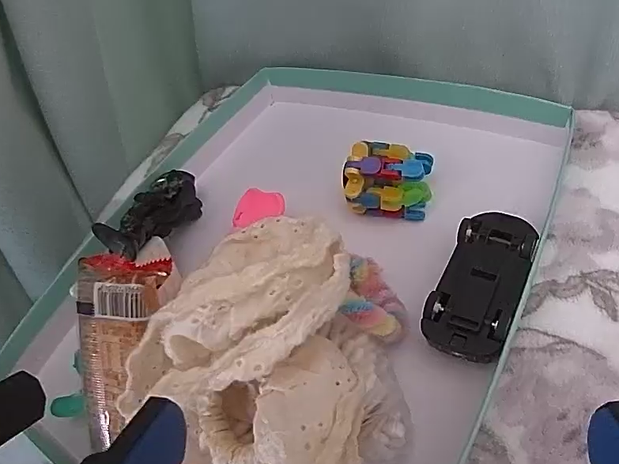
**Would a gripper starting at the left edge of the image have more or less risk of hitting the black toy car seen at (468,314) than one at the right edge? Answer in JSON.**
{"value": "less"}

**If the camera swivels sideways, in which direction, left or right, does the black toy car get centred before it is lost? Answer in JSON.**
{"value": "right"}

